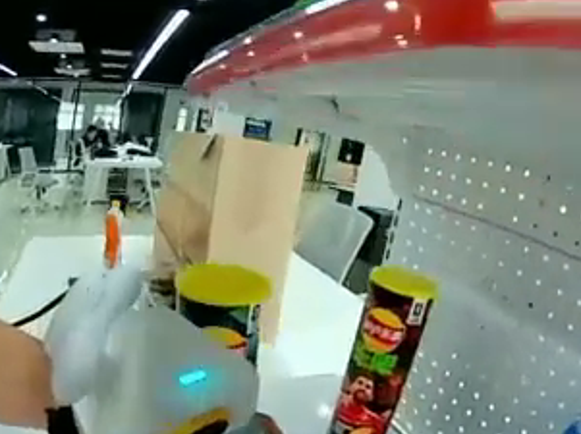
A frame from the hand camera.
Judging by depth only, is the point at (35, 78) nearer to the viewer than the point at (197, 330)?
A: No
B: Yes
Answer: A
The point at (470, 228): less than 30 cm from camera?
A: No
B: Yes
Answer: A
The point at (232, 197) further away than the point at (128, 224)?
A: Yes
B: No
Answer: B
Distance of the point at (329, 236) from the lens?
A: 89.0 cm
B: 47.0 cm
C: 168.4 cm
Answer: C
What's the camera's distance to the point at (539, 240)?
A: 59.8 cm
B: 34.2 cm
Answer: B
If you stretched a string from the point at (539, 240) straight to the point at (232, 197), how long would it be?
A: 63.3 cm
B: 97.9 cm
C: 151.5 cm
D: 40.9 cm
Answer: A
